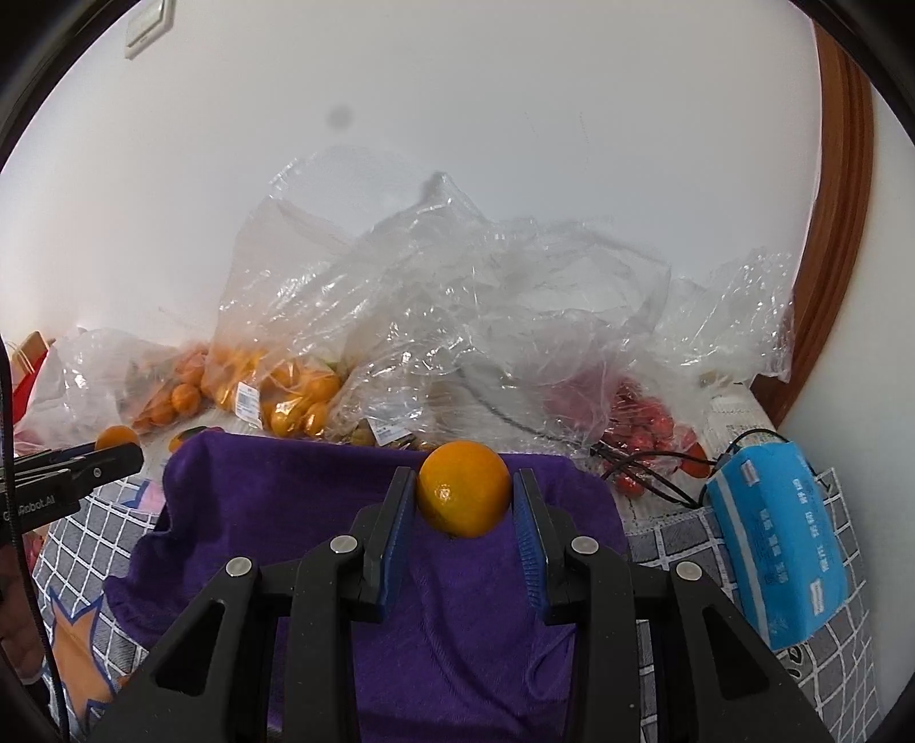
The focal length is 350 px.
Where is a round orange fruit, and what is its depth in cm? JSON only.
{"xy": [465, 486], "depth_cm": 10.8}
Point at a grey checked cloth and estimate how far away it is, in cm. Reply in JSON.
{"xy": [687, 538], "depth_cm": 20.6}
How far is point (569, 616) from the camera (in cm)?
6.3
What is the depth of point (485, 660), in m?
0.165
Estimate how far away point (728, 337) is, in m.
0.250
